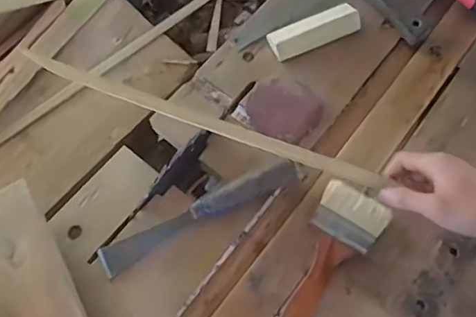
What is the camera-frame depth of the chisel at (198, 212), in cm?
63.0
